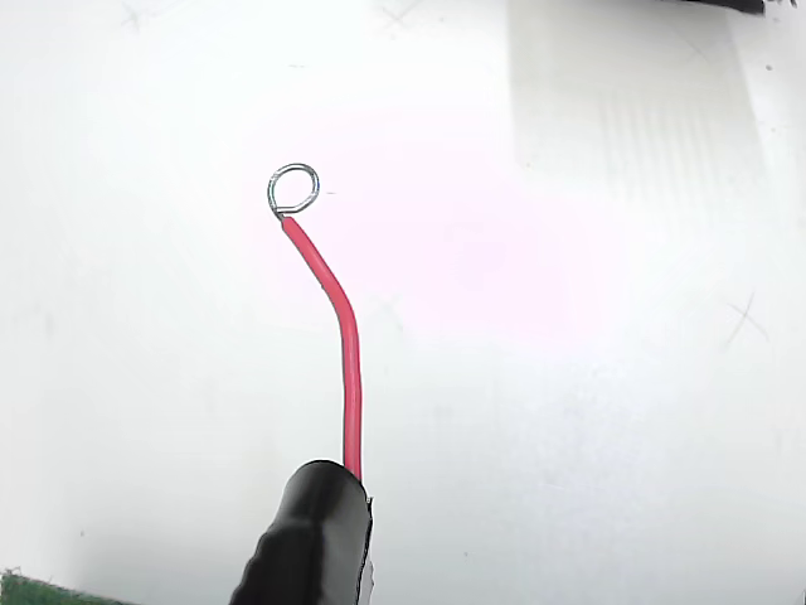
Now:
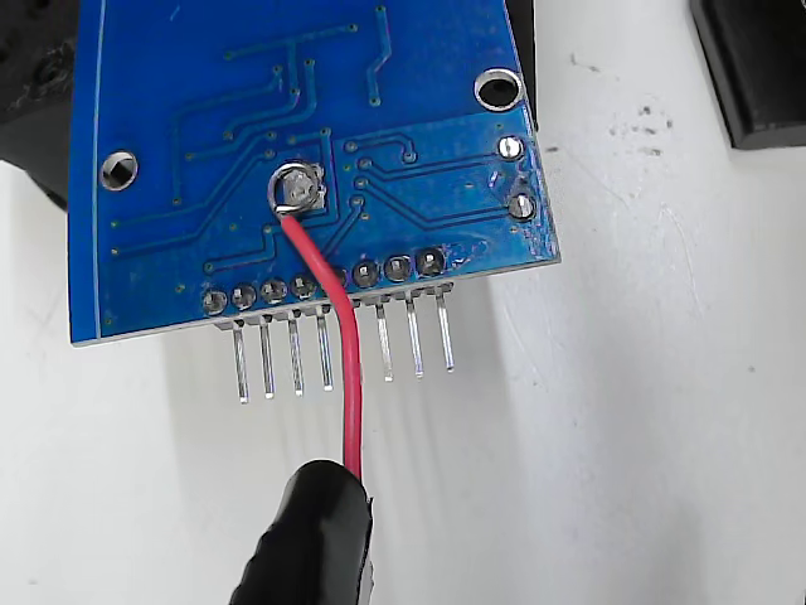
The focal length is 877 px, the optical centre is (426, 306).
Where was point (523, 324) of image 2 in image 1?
[765, 101]
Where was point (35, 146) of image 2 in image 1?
out of view
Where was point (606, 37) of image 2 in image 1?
out of view
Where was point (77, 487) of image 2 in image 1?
[412, 124]
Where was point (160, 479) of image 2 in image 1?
[497, 128]
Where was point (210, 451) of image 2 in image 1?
[544, 118]
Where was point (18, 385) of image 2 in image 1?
[364, 52]
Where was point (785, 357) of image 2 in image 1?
out of view
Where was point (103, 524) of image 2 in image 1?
[433, 152]
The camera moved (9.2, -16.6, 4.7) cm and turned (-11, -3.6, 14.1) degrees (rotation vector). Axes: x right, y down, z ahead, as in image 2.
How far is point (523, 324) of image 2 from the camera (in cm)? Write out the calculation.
In image 1: (765, 101)
Lens distortion: too large to triangulate
Estimated depth ≈ 21.8 cm
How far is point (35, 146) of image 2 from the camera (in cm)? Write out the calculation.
In image 1: out of view, so can't triangulate
Estimated depth ≈ 17.9 cm
